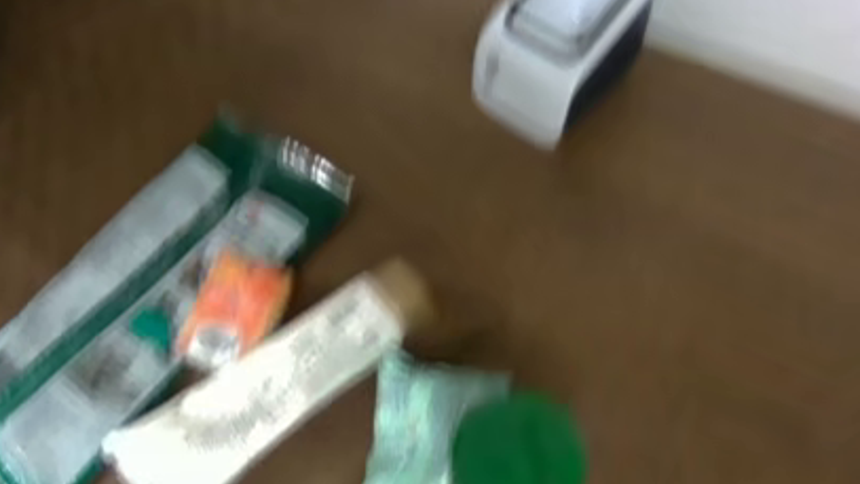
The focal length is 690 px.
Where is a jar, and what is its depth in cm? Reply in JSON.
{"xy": [516, 468], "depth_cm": 32.8}
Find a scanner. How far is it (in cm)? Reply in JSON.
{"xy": [565, 13], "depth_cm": 49.2}
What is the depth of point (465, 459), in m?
0.332
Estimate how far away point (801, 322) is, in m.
0.440
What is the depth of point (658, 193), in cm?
49.8
